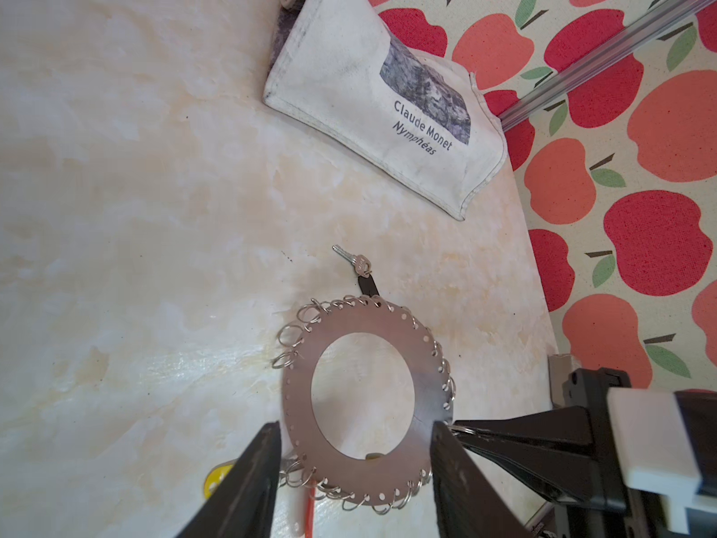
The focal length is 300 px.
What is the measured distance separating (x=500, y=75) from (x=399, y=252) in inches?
20.97

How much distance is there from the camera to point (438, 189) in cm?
46.6

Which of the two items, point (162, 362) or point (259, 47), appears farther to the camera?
point (259, 47)

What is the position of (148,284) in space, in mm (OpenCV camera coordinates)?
(-156, 10, 222)

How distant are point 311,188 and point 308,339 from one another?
0.561 feet

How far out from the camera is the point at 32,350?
17.9cm

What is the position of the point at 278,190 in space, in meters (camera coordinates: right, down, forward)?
(-0.083, -0.076, 0.308)

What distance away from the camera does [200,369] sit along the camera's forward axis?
23.0 centimetres

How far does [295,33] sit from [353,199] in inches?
6.51

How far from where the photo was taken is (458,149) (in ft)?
1.366

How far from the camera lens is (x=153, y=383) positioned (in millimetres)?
211

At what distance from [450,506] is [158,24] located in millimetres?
389

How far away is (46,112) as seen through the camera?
0.680 ft

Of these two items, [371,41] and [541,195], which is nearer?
[371,41]

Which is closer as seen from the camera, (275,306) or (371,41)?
(275,306)

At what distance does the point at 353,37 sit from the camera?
0.989ft

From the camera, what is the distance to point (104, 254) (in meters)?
0.210

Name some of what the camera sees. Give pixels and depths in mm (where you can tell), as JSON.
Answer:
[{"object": "keys", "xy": [358, 265], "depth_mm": 348}, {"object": "keyring", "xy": [297, 400]}]
